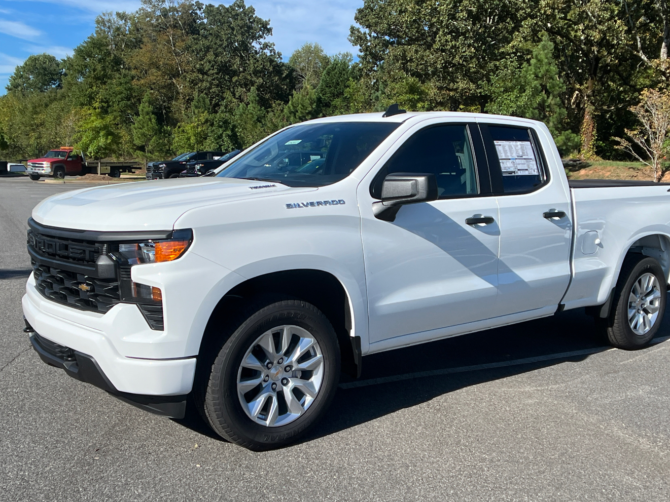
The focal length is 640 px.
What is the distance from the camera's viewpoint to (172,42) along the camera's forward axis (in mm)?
75673

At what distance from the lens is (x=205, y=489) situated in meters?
3.28

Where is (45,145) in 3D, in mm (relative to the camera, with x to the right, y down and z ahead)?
(-26580, -9750, 59596)

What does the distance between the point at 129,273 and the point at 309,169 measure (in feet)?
5.27

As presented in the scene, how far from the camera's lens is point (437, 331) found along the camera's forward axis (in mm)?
4386

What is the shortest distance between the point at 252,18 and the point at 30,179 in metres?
40.7

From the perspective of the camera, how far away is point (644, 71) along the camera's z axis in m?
35.0

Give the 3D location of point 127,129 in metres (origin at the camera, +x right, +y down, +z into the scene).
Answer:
(-21.52, -12.59, 67.10)

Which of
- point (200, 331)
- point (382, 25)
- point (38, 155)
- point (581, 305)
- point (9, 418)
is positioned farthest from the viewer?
point (38, 155)

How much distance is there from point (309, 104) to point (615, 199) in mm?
49303

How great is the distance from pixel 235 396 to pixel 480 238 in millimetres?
2042

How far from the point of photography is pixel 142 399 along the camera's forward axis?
338cm

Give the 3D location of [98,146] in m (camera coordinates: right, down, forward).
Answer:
(-15.62, -6.90, 42.69)

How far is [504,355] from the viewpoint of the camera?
18.4ft

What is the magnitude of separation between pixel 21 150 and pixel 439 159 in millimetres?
70316

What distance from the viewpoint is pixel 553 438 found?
3.90 m

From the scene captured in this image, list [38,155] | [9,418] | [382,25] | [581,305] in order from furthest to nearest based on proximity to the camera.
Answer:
[38,155]
[382,25]
[581,305]
[9,418]

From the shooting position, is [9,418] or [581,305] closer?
[9,418]

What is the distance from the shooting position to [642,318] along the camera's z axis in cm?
582

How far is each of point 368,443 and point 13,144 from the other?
71946 millimetres

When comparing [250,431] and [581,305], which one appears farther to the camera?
[581,305]

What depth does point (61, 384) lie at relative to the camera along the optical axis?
466 centimetres

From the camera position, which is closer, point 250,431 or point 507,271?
point 250,431
